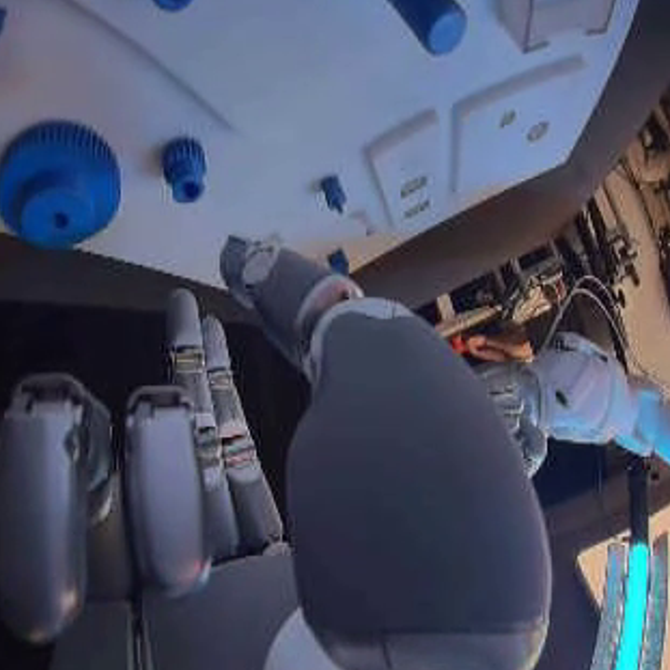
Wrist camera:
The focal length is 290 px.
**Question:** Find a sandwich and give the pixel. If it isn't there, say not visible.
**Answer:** not visible

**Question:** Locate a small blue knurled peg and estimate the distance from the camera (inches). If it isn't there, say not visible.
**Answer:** 184,164, 4.4in

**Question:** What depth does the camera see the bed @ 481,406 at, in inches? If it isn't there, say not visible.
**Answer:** not visible

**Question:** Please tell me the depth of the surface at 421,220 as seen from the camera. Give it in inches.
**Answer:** roughly 11.4in

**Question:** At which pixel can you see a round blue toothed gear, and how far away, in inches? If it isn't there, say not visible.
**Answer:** 57,184, 3.0in

